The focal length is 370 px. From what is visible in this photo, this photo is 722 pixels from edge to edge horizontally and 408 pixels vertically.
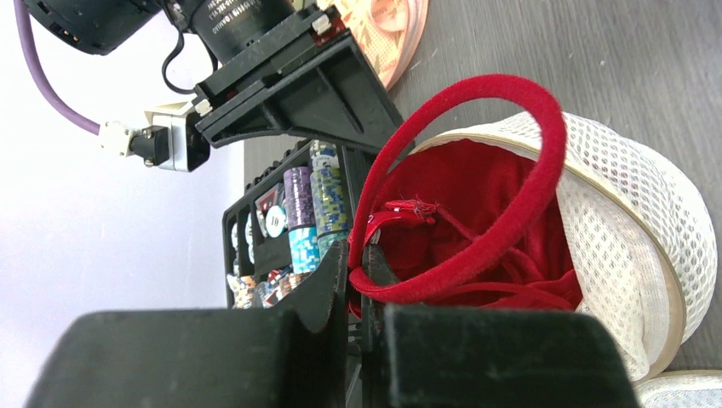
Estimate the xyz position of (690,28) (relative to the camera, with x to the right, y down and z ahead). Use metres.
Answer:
(0.193, -0.105, 0.214)

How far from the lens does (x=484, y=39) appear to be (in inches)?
12.65

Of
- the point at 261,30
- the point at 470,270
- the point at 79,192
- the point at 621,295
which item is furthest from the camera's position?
the point at 79,192

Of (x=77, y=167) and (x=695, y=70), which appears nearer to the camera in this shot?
(x=695, y=70)

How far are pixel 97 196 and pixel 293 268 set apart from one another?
39.1 cm

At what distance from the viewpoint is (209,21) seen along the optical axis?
202mm

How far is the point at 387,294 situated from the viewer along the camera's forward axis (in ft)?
0.291

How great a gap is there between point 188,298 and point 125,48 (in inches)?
17.96

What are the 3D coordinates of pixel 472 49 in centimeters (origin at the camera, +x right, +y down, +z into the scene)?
(10.1, -14.2, 33.1)

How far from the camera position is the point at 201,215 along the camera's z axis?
26.38 inches

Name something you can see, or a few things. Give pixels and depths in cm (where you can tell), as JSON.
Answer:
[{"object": "red bra strap", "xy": [478, 246]}, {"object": "bag", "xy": [635, 246], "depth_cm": 13.9}]

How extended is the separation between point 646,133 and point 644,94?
0.081 feet

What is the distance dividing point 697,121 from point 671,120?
0.012 meters

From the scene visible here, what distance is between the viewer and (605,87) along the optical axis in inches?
9.65

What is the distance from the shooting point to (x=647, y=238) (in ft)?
0.451

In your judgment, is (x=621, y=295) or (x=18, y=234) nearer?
(x=621, y=295)

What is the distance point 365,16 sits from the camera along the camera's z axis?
1.317 ft

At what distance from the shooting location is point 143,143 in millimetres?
230
